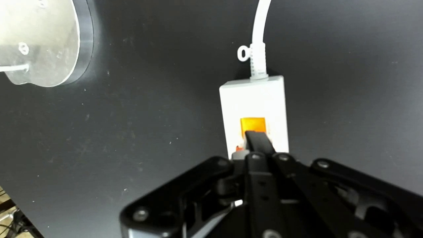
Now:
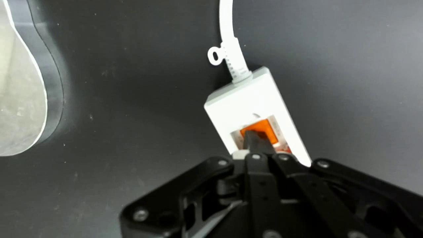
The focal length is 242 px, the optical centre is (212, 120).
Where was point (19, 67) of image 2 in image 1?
[65, 21]
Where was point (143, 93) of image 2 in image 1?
[149, 63]
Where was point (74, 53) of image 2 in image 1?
[107, 19]
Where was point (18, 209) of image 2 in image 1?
[42, 132]
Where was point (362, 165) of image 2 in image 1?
hidden
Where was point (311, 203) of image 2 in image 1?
on the gripper
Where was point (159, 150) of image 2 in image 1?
[151, 112]
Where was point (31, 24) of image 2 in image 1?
out of view
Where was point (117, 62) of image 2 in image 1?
[136, 34]
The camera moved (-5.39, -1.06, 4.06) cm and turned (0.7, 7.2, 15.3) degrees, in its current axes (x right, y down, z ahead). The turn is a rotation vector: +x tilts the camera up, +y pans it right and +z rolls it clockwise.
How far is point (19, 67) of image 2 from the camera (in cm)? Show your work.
Same point in image 1: (65, 21)
Lens distortion: small
Corrected for the turn = (65, 21) rotated by (-0.7, -7.2, -15.3) degrees = (-3, 65)
Disparity in x = -3 - 19 = -22 px
Pixels from centre = -3 - 212 = -215 px
Depth = (focal length * move right - pixels from centre * move ahead) / disparity = (242 * (-5.39) - (-215) * 4.06) / (-22) = (-1304.38 - (-872.9)) / (-22) = -431.48 / (-22) = 19.6 cm
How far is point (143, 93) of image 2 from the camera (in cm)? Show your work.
Same point in image 1: (149, 63)
Lens distortion: small
Corrected for the turn = (149, 63) rotated by (-0.7, -7.2, -15.3) degrees = (103, 87)
Disparity in x = 103 - 143 = -40 px
Pixels from centre = 103 - 212 = -109 px
Depth = (focal length * move right - pixels from centre * move ahead) / disparity = (242 * (-5.39) - (-109) * 4.06) / (-40) = (-1304.38 - (-442.54)) / (-40) = -861.84 / (-40) = 21.5 cm
